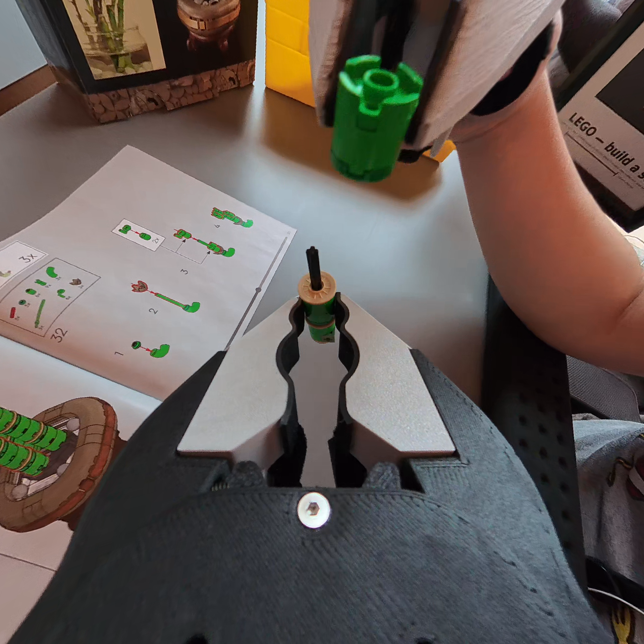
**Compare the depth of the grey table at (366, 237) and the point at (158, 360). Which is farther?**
the grey table at (366, 237)

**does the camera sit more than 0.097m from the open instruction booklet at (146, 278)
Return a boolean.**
true

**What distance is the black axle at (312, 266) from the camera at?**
0.110m

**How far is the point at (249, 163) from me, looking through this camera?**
0.292m

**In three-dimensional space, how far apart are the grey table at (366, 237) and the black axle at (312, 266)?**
0.215m

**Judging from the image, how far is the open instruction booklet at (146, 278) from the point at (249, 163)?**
0.169m

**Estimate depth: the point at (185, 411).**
0.073m

